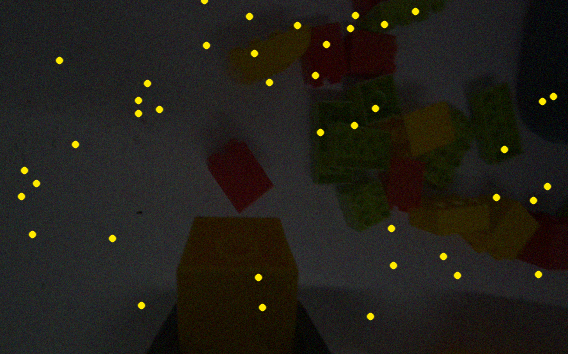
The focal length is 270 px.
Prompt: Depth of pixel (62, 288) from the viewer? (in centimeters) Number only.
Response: 18.7

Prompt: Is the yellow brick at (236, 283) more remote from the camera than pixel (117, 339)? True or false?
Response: False

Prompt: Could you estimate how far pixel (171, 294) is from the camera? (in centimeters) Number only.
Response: 21.4

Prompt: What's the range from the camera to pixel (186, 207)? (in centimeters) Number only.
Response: 21.1

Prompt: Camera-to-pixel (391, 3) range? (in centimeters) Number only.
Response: 21.5

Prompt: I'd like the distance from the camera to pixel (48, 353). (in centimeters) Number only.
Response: 18.8

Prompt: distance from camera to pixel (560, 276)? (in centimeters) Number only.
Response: 33.4

